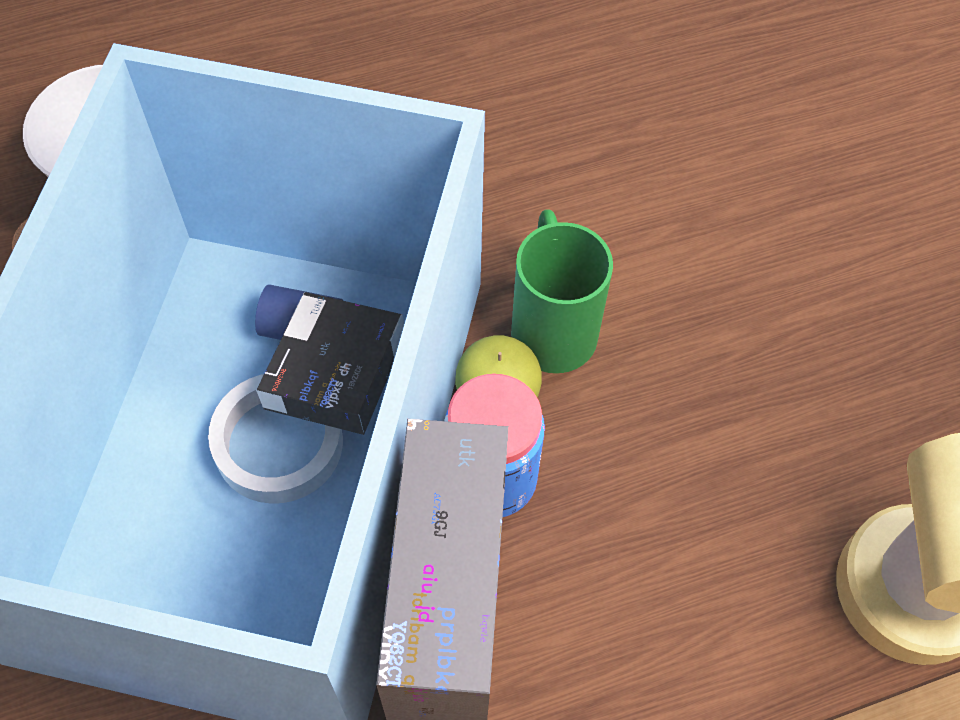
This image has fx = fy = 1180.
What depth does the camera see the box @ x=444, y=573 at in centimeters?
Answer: 63.7 centimetres
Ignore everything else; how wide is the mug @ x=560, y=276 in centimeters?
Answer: 6.7 centimetres
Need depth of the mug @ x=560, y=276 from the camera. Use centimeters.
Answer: 93.8 centimetres
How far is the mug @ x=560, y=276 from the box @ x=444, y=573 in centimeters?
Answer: 36.1 centimetres
